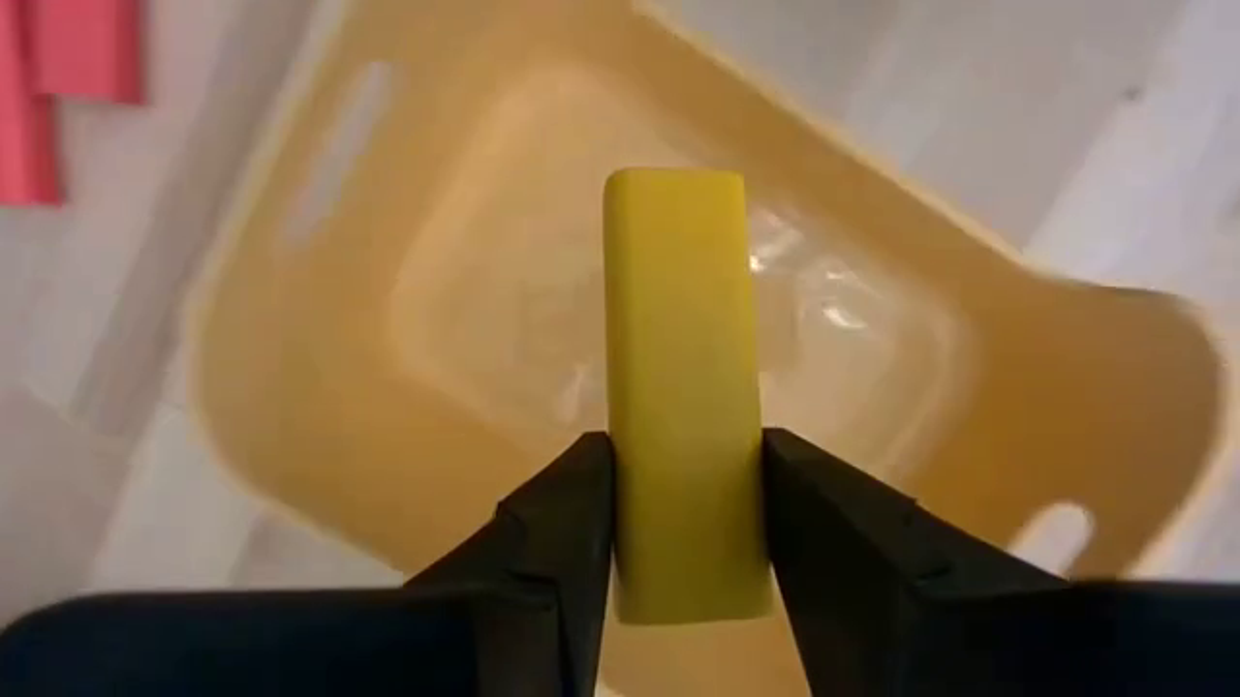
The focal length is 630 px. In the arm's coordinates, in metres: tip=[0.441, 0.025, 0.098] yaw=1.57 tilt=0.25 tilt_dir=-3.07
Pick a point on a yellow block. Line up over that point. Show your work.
Yellow block: pixel (682, 326)
Spot straight below the gripper: (683, 457)
Offset right in the picture: about -0.001 m
Offset up in the picture: about 0.023 m
Picture right, in the arm's axes = (cos(yaw), sin(yaw)) = (cos(1.57), sin(1.57)) = (0.001, 1.000)
Picture up, in the arm's axes = (-sin(yaw), cos(yaw)) = (-1.000, 0.001)
Move = offset right * picture right + offset up * picture up = -0.001 * (0.001, 1.000) + 0.023 * (-1.000, 0.001) = (-0.023, -0.001) m
New position = tip + move = (0.441, 0.025) + (-0.023, -0.001) = (0.418, 0.024) m
Length of the move = sqrt((-0.023)^2 + (-0.001)^2) = 0.023 m
Already lined up (within 0.02 m)? 0.023 >= 0.02, so no
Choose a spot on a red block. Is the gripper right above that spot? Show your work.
Red block: pixel (80, 78)
Spot straight below the gripper: (683, 457)
Offset right in the picture: about -0.170 m
Offset up in the picture: about 0.090 m
Picture right, in the arm's axes = (cos(yaw), sin(yaw)) = (cos(1.57), sin(1.57)) = (0.001, 1.000)
Picture up, in the arm's axes = (-sin(yaw), cos(yaw)) = (-1.000, 0.001)
Move = offset right * picture right + offset up * picture up = -0.170 * (0.001, 1.000) + 0.090 * (-1.000, 0.001) = (-0.090, -0.170) m
New position = tip + move = (0.441, 0.025) + (-0.090, -0.170) = (0.351, -0.145) m
Length of the move = sqrt((-0.090)^2 + (-0.170)^2) = 0.192 m
Lined up (within 0.02 m)? 0.192 >= 0.02, so no
